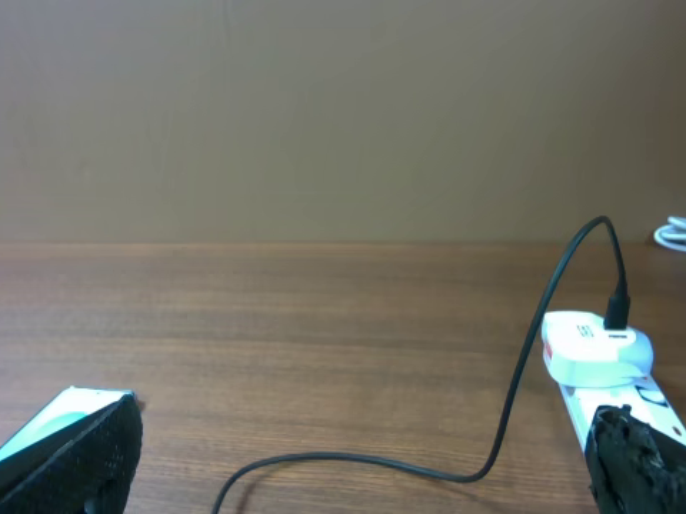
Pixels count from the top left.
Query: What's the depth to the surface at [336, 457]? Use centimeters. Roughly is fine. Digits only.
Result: 32
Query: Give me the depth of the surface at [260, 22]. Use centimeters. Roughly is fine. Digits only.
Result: 54
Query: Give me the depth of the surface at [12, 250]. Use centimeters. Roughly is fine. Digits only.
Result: 71
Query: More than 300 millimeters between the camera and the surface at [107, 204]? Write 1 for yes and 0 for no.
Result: 1
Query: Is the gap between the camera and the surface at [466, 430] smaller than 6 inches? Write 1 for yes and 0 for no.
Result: 0
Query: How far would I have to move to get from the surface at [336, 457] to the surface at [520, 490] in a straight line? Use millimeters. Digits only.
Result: 121
